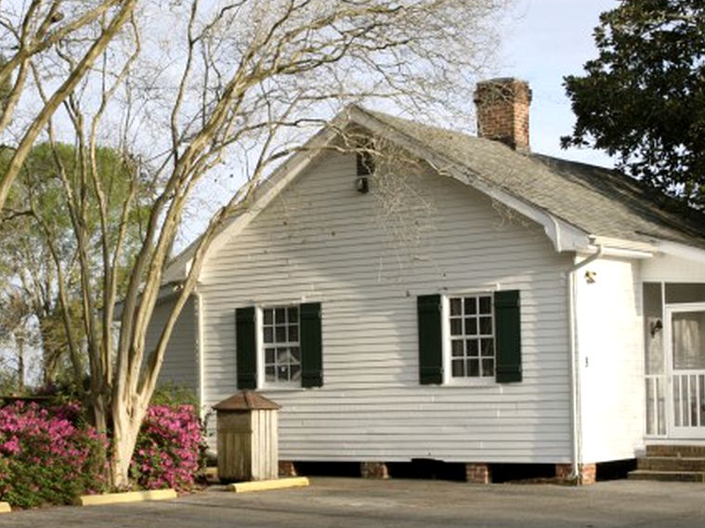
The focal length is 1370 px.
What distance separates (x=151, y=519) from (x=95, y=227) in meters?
30.0

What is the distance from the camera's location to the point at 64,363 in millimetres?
46290

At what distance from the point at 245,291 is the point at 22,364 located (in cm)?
2933

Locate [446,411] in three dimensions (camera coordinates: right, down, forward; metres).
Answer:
(1.39, 2.19, 20.38)

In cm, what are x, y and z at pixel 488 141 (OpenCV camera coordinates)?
(237, -214, 2437)

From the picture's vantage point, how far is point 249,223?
22.6m

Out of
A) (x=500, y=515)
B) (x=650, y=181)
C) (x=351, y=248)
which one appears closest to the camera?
(x=500, y=515)

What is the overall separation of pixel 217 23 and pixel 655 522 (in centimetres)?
866

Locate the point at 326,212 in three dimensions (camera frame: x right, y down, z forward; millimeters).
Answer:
(-416, -809, 21850)

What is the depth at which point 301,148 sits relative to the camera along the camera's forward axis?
18.8 meters

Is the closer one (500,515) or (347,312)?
(500,515)

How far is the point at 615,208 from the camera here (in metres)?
22.5

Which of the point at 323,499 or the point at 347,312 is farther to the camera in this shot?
the point at 347,312

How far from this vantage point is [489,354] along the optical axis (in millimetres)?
20200

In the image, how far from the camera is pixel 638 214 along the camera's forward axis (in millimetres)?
22795

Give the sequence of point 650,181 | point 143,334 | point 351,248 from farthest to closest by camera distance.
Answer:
point 650,181 > point 351,248 > point 143,334

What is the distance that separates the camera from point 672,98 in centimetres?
2554

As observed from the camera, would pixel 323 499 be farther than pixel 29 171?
No

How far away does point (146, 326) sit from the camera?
1811cm

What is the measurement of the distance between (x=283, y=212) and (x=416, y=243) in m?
2.60

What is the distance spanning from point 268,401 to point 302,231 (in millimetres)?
3328

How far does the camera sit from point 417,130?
22.1 meters

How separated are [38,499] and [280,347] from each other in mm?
6887
